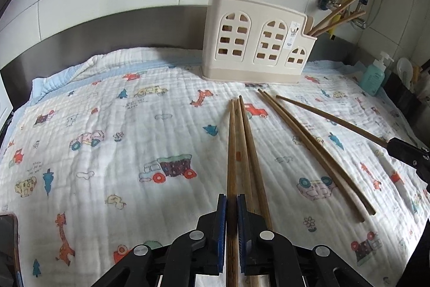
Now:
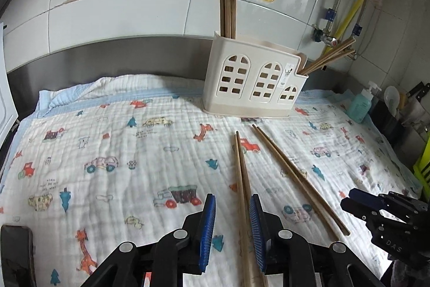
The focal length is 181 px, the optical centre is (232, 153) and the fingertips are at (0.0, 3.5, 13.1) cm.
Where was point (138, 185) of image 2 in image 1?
[123, 158]
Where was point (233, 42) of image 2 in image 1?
out of view
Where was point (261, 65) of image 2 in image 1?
[264, 22]
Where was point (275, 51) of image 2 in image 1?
[277, 7]
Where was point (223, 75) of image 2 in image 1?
[221, 35]
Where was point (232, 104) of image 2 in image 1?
[234, 68]
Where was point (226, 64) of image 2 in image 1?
[223, 23]
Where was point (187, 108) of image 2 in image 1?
[185, 76]
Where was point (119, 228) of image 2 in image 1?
[99, 209]
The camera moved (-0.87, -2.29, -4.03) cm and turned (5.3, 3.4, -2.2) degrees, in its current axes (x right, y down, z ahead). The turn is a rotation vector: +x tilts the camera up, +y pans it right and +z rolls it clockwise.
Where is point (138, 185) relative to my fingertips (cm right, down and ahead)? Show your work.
In image 1: (123, 158)
Lens distortion: too large to triangulate
Depth by eye ≈ 19.2 cm
Right of the camera ≈ -11.1 cm
Down from the camera ≈ 3.8 cm
Offset = (right, down, depth) - fingertips = (-11.1, 3.8, 19.2) - (0.0, 3.5, 13.1) = (-11.1, 0.3, 6.1) cm
Would closing now pinch that exact spot? no
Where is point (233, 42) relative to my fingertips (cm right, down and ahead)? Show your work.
In image 1: out of view, so can't triangulate
Depth by eye ≈ 23.4 cm
Right of the camera ≈ 0.2 cm
Down from the camera ≈ -16.6 cm
Offset = (right, down, depth) - fingertips = (0.2, -16.6, 23.4) - (0.0, 3.5, 13.1) = (0.2, -20.1, 10.3) cm
Would closing now pinch that exact spot? no
